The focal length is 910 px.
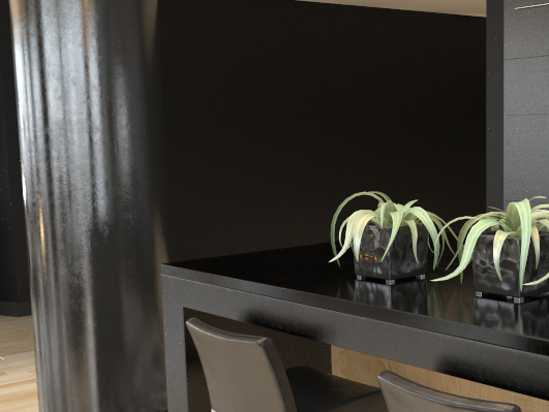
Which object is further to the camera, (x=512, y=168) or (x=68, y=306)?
(x=512, y=168)

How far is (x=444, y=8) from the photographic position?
32.9 feet

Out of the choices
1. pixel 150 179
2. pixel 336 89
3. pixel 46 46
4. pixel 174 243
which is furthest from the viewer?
pixel 336 89

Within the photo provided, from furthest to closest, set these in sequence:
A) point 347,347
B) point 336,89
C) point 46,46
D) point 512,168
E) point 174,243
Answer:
1. point 336,89
2. point 174,243
3. point 512,168
4. point 46,46
5. point 347,347

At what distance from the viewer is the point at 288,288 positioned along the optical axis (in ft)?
7.71

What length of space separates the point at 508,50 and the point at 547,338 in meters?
4.15

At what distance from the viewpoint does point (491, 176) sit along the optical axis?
18.9ft

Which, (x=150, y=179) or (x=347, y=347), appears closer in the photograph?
(x=347, y=347)

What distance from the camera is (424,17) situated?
10199 millimetres

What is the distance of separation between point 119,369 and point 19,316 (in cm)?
402

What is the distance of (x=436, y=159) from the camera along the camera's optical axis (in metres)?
10.4

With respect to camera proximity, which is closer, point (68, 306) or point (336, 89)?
point (68, 306)

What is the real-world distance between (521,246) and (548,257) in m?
0.15

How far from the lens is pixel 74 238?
12.3 ft

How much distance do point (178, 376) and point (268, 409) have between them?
22.3 inches

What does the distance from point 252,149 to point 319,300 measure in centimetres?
673

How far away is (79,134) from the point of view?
372cm

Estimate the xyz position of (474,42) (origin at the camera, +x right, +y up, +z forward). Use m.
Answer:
(2.35, 1.91, 10.71)

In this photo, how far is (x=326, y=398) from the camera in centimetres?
249

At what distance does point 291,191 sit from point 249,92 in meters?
1.08

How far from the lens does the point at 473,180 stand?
10824 mm

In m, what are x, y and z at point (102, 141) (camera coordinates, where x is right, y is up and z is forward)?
(-0.69, 0.26, 3.77)

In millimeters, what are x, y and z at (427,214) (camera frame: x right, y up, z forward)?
(400, -22, 2366)
